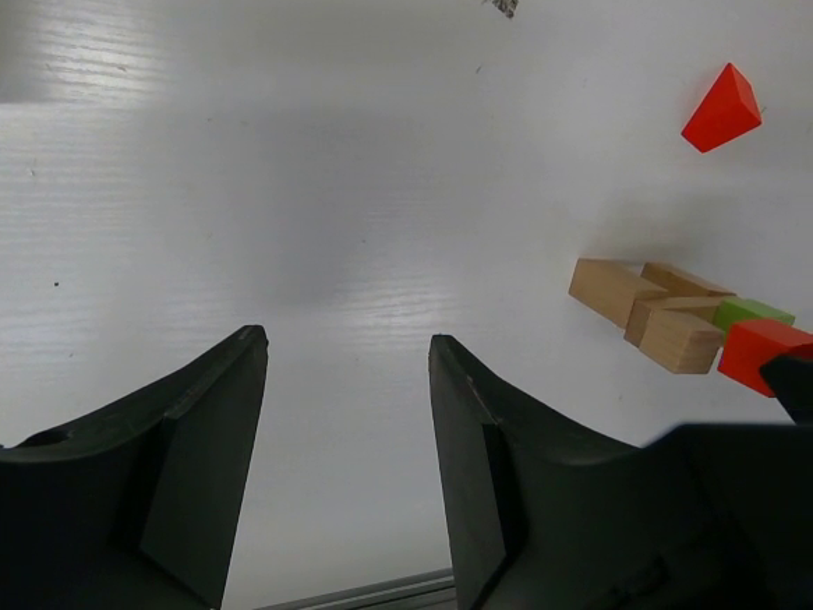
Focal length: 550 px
**Question:** Please report the left/right offset of the tan cube seen at (699, 306) from the gripper. Measure in centimeters. Leave out the unit. Positive means left.
**Answer:** -18.8

**Question:** In the left-right direction, how far is the long tan wooden block seen at (607, 288) from the fingers? Measure in centimeters. Leave out the unit. Positive means left.
**Answer:** -14.4

**Question:** What forward advance puts the fingertips level with the long tan wooden block seen at (607, 288)? Measure in centimeters. Leave out the unit.
**Answer:** 11.7

